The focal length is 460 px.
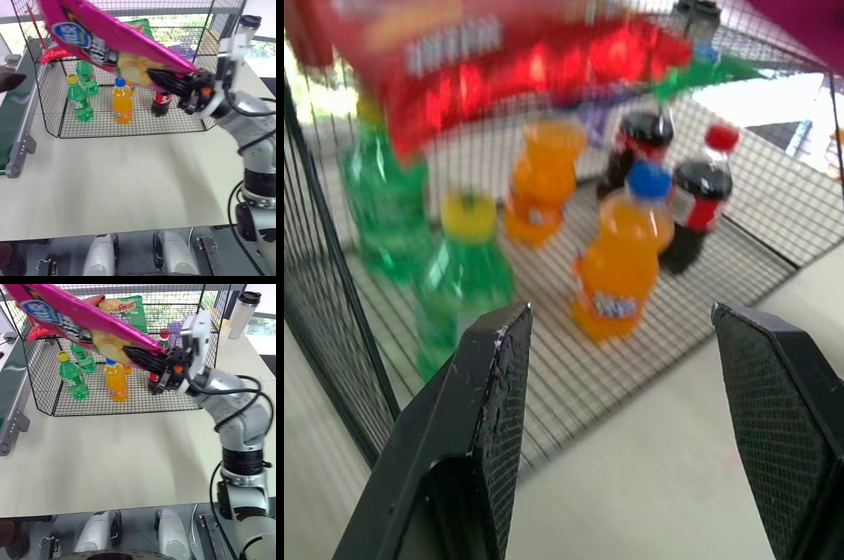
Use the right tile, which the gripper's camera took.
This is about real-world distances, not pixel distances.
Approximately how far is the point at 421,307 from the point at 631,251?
0.485ft

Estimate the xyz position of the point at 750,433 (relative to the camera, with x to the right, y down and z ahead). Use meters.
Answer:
(0.034, 0.028, 0.083)

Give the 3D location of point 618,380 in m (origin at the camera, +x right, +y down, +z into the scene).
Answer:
(0.044, 0.082, 0.368)

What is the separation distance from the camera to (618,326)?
14.57 inches

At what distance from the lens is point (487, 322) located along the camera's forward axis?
8.5 centimetres

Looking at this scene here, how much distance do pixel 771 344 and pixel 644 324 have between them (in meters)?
0.346

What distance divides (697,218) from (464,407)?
387 millimetres

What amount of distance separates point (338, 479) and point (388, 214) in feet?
0.558

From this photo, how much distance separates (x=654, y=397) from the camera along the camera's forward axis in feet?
1.195

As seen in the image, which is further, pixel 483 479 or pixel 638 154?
pixel 638 154

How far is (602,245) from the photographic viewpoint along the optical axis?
1.110 feet

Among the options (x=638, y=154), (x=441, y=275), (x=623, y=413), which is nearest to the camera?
(x=441, y=275)

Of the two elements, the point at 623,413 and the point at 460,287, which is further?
the point at 623,413

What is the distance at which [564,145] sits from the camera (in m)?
0.384

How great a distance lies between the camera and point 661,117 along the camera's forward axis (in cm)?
45.7

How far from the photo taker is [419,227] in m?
0.339

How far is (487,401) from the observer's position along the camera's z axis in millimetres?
66

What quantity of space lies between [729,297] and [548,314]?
19.5 cm

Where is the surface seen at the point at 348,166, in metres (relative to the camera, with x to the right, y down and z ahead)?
(-0.140, -0.074, 0.302)

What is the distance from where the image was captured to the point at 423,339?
0.992 feet

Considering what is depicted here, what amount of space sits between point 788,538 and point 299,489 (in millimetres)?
287

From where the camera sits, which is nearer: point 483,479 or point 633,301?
point 483,479

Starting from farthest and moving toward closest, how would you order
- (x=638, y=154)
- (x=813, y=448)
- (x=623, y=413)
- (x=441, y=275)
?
(x=638, y=154), (x=623, y=413), (x=441, y=275), (x=813, y=448)
